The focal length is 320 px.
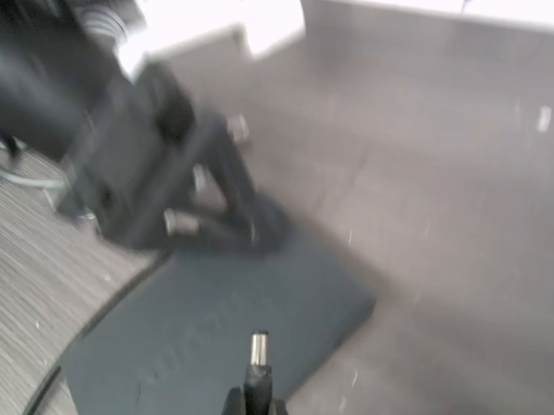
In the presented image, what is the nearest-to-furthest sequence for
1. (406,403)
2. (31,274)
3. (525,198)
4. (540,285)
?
(406,403) < (540,285) < (525,198) < (31,274)

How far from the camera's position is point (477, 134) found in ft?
0.811

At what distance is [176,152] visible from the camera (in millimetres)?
135

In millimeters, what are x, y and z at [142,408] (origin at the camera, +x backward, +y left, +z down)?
(-159, 72, 101)

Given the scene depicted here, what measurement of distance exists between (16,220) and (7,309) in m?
0.085

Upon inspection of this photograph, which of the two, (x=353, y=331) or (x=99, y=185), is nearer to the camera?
(x=99, y=185)

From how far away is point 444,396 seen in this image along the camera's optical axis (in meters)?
0.160

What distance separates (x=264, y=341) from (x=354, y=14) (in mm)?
361

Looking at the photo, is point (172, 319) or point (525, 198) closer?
point (172, 319)

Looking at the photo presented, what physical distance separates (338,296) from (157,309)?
0.109 meters

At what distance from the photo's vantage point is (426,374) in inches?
6.56

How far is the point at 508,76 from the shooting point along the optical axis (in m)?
0.273

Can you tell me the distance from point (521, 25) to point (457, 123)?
0.427ft

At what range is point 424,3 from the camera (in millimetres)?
369

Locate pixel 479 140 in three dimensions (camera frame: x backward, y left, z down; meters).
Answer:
(-0.243, -0.152, -0.046)

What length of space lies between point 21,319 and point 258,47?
248 millimetres

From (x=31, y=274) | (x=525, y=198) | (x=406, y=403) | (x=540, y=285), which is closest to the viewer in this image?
(x=406, y=403)

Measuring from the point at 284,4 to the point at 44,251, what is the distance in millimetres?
256

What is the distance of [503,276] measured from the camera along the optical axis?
18.8cm

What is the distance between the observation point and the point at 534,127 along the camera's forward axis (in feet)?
0.794

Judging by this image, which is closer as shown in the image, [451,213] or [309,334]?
[309,334]

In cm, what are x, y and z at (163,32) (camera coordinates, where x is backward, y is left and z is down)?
(-13.9, 4.8, -6.9)

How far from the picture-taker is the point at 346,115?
0.920ft
